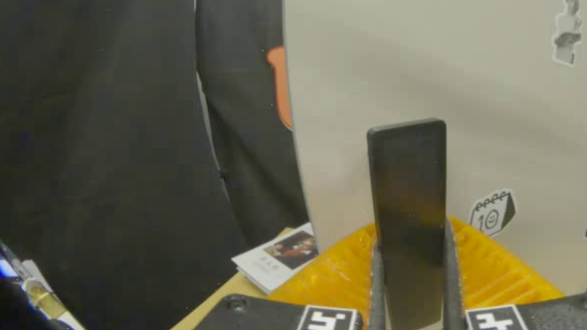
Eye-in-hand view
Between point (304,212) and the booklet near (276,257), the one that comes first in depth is the booklet near (276,257).
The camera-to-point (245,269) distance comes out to 30.5 in.
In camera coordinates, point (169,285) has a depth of 43.2 in.
